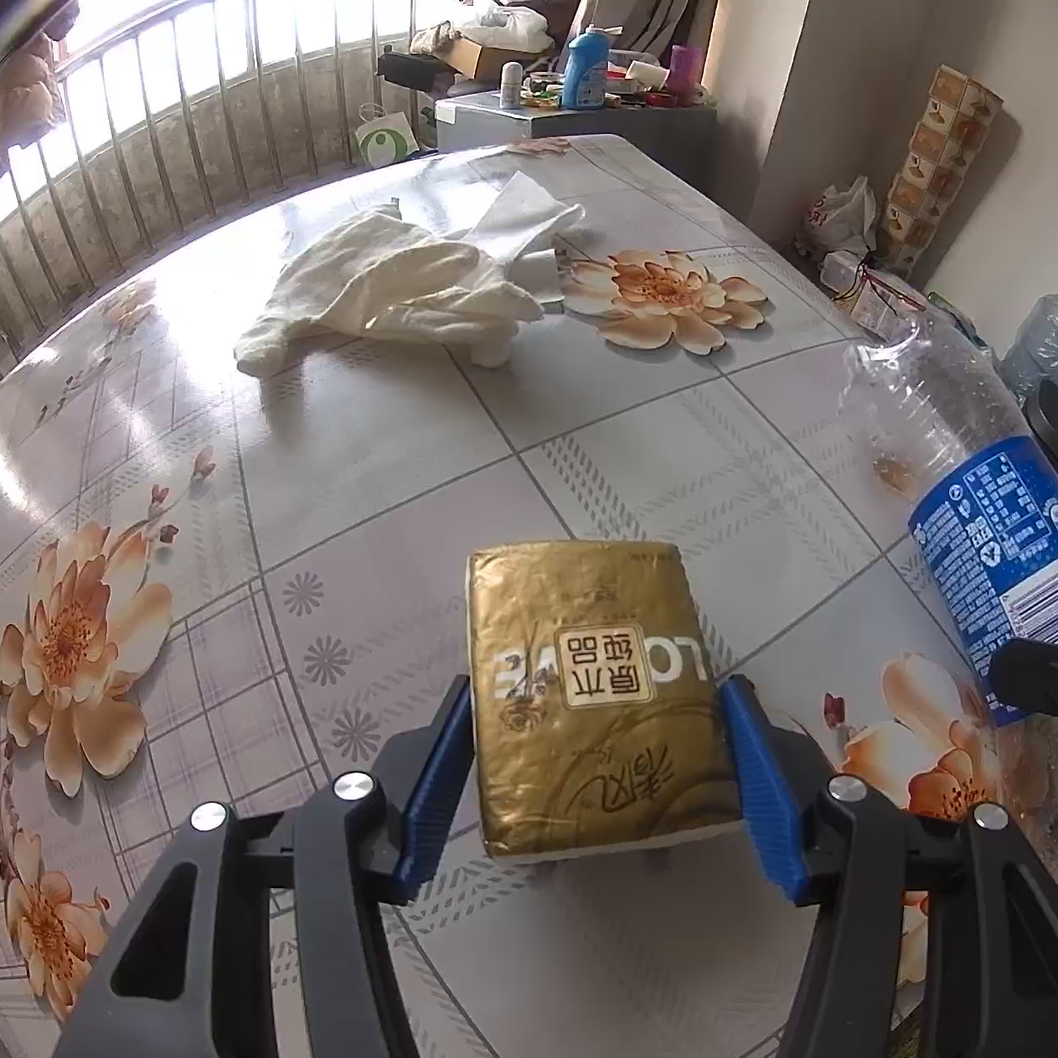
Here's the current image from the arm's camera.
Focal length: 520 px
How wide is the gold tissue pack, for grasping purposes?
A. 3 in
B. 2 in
B

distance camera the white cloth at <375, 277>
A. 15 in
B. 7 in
B

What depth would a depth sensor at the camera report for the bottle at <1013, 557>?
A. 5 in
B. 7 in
A

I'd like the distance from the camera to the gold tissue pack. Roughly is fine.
4 in.

